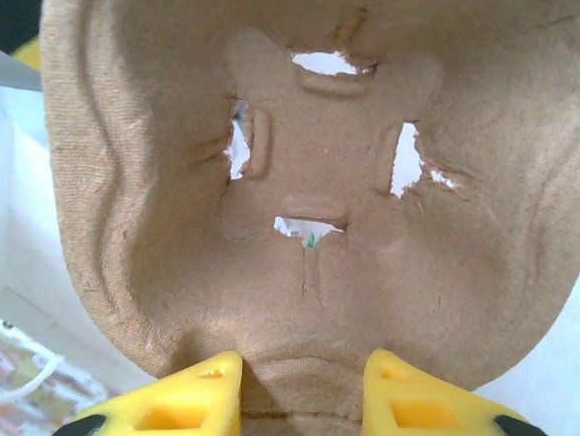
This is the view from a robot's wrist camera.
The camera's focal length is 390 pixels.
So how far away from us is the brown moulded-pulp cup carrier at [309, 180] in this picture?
0.110 m
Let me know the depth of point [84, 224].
0.074 m
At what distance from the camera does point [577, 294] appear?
0.432 m
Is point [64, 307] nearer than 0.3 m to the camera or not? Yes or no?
no
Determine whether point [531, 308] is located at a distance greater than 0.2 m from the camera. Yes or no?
no
